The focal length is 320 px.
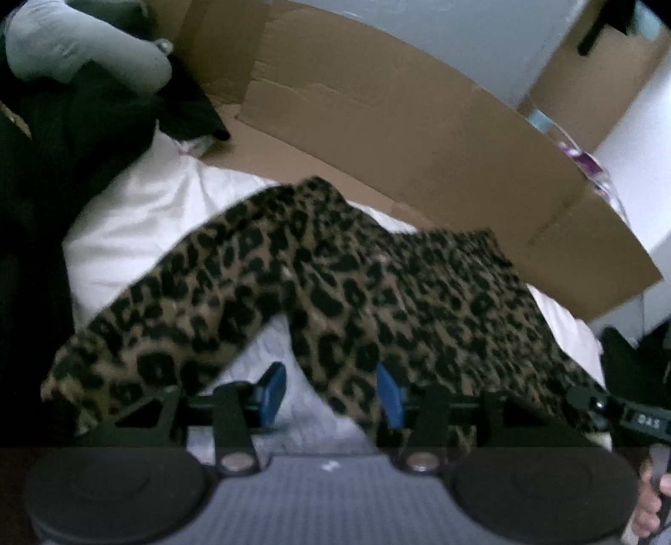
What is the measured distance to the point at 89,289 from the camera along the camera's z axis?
0.604 feet

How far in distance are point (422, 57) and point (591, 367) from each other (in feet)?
1.748

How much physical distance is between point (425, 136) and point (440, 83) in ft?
0.260

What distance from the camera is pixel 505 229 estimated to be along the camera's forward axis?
42.4 cm

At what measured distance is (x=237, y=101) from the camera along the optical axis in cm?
44.5

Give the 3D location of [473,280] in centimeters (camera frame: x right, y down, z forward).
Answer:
(15.8, 0.8, 33.7)

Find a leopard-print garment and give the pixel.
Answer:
(334, 284)

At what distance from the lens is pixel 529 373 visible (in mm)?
313

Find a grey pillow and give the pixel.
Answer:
(79, 59)

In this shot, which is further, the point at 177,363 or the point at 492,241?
the point at 492,241

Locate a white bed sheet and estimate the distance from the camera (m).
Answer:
[134, 216], 0.234 m

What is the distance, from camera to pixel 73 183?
0.587 ft

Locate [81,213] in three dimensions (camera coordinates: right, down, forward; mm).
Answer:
(-215, -55, 200)

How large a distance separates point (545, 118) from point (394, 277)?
0.401 meters

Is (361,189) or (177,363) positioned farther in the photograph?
(361,189)

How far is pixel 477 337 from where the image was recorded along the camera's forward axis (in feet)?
0.976

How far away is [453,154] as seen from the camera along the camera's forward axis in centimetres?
38.8

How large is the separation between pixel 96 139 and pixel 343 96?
0.313 metres

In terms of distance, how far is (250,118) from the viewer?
443mm

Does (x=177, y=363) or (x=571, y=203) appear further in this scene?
(x=571, y=203)
